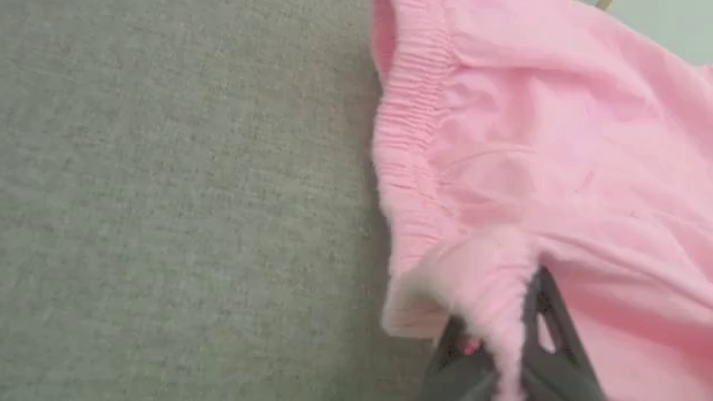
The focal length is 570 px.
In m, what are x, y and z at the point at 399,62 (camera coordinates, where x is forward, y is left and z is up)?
(0.196, -0.015, 0.047)

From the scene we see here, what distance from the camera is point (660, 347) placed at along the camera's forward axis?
0.160 metres

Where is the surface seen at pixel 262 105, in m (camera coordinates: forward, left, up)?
(0.195, 0.029, 0.031)

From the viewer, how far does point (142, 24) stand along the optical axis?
204mm

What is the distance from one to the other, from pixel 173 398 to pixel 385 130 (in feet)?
0.335

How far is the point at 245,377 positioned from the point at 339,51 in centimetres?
13.8

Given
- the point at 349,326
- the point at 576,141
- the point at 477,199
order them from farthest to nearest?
the point at 576,141, the point at 477,199, the point at 349,326

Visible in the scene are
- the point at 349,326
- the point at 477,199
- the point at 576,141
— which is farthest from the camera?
the point at 576,141

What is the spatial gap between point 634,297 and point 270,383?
0.350 ft

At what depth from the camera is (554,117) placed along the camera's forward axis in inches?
8.25

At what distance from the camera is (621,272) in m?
0.157

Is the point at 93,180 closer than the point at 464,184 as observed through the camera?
Yes

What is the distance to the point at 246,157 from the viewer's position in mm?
179

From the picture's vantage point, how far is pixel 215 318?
0.143 m

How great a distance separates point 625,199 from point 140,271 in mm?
162

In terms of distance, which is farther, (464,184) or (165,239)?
(464,184)

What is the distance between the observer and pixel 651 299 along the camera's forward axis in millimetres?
159

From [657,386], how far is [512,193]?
76mm

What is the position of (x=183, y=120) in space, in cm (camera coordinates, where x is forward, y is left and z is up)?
(18.1, 4.9, 2.3)

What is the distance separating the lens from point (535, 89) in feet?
0.690

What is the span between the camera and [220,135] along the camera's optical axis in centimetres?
18.2

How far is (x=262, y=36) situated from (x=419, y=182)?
0.273 feet

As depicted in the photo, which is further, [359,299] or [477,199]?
[477,199]
